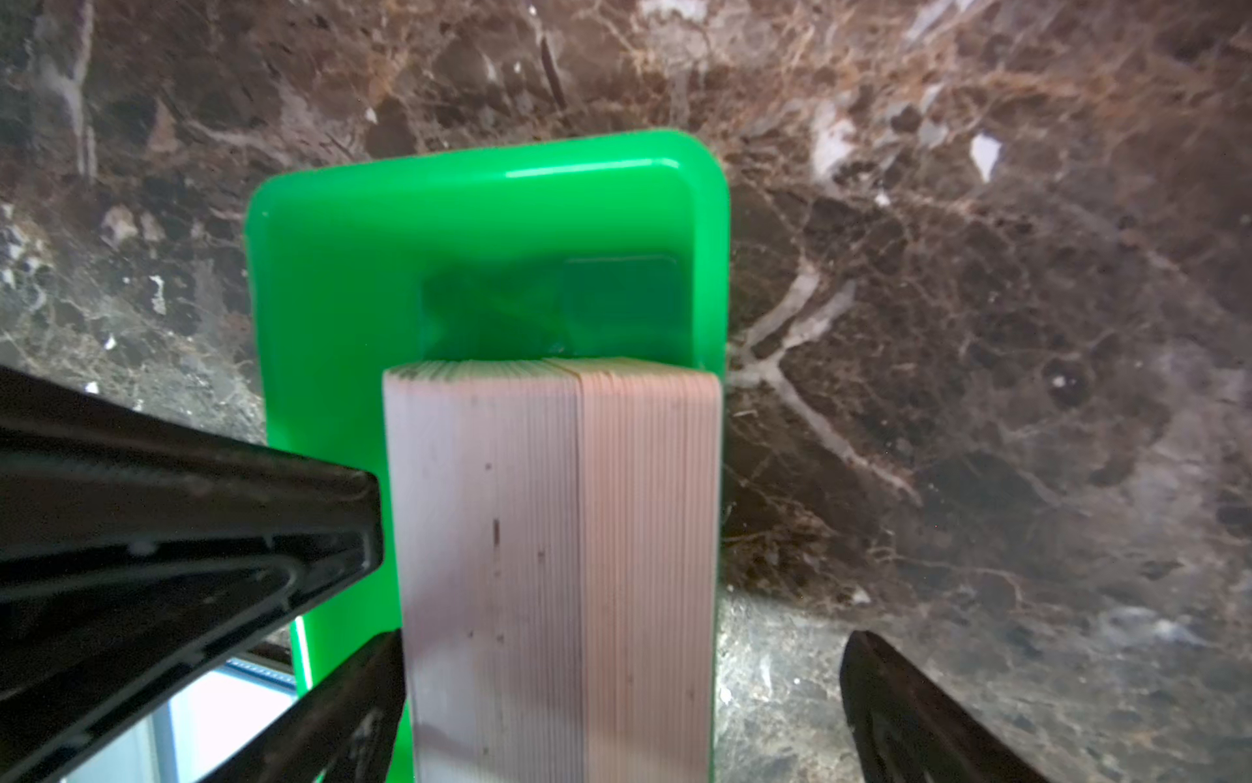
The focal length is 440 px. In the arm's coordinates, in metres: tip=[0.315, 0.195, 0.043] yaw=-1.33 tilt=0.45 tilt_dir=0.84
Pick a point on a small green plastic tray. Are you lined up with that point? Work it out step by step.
Small green plastic tray: at (519, 267)
Going straight down, the gripper lands at: (617, 657)
Offset right in the image ≈ -0.033 m
Offset up in the image ≈ 0.082 m
Image right, in the arm's axes = (cos(yaw), sin(yaw)) = (cos(-1.33), sin(-1.33)) = (0.238, -0.971)
Image up, in the arm's axes = (-sin(yaw), cos(yaw)) = (0.971, 0.238)
Move = offset right × image right + offset up × image up = -0.033 × (0.238, -0.971) + 0.082 × (0.971, 0.238) = (0.072, 0.052) m
Target = tip + move = (0.315, 0.195) + (0.072, 0.052) = (0.387, 0.247) m
Distance to move = √(0.072² + 0.052²) = 0.089 m
Lined up (within 0.02 m)? 0.089 ≥ 0.02, so no
